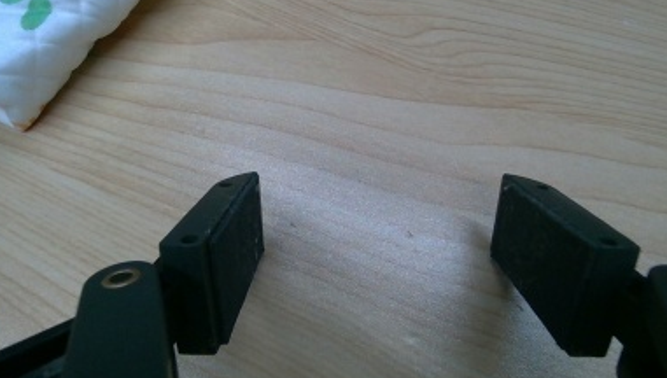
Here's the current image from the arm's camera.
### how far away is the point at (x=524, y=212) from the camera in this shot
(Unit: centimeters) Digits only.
7.9

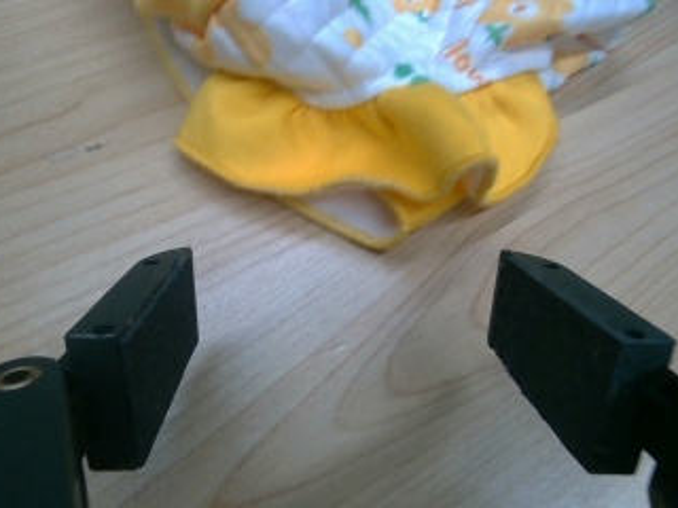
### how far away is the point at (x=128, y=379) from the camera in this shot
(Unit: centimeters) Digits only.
6.2

